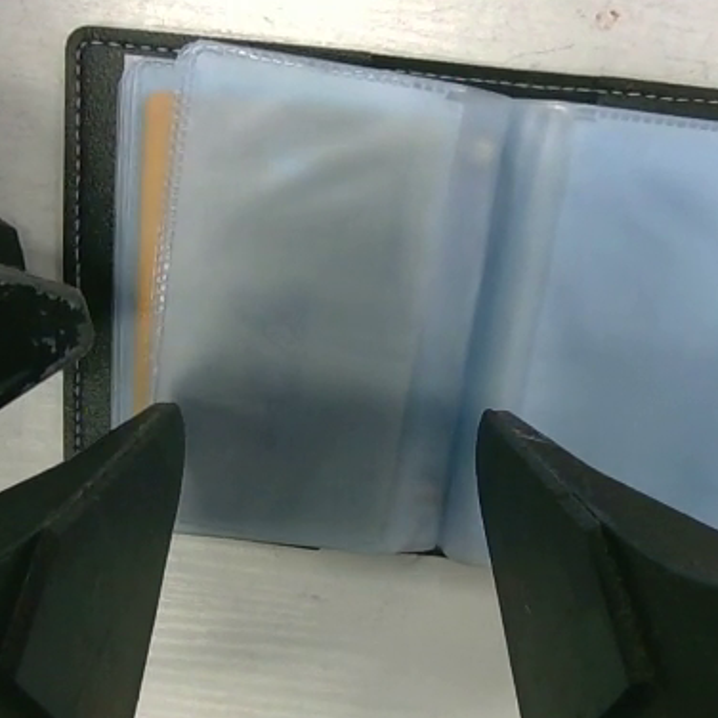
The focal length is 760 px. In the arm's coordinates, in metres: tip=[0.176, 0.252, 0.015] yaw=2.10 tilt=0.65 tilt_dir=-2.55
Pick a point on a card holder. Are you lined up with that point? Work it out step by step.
Card holder: at (638, 331)
Spot straight below the gripper: (330, 416)
Offset right in the image ≈ 0.064 m
Offset up in the image ≈ 0.017 m
Image right, in the arm's axes = (cos(yaw), sin(yaw)) = (cos(2.10), sin(2.10)) = (-0.505, 0.863)
Image up, in the arm's axes = (-sin(yaw), cos(yaw)) = (-0.863, -0.505)
Move = offset right * image right + offset up * image up = 0.064 * (-0.505, 0.863) + 0.017 * (-0.863, -0.505) = (-0.047, 0.047) m
Target = tip + move = (0.176, 0.252) + (-0.047, 0.047) = (0.129, 0.299) m
Length of the move = sqrt((-0.047)^2 + 0.047^2) = 0.066 m
Lined up (within 0.02 m)? 0.066 >= 0.02, so no
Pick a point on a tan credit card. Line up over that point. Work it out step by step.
Tan credit card: at (163, 105)
Spot straight below the gripper: (330, 416)
Offset right in the image ≈ -0.032 m
Offset up in the image ≈ 0.060 m
Image right, in the arm's axes = (cos(yaw), sin(yaw)) = (cos(2.10), sin(2.10)) = (-0.505, 0.863)
Image up, in the arm's axes = (-sin(yaw), cos(yaw)) = (-0.863, -0.505)
Move = offset right * image right + offset up * image up = -0.032 * (-0.505, 0.863) + 0.060 * (-0.863, -0.505) = (-0.036, -0.058) m
Target = tip + move = (0.176, 0.252) + (-0.036, -0.058) = (0.140, 0.194) m
Length of the move = sqrt((-0.036)^2 + (-0.058)^2) = 0.068 m
Lined up to begin with (within 0.02 m)? 0.068 >= 0.02, so no
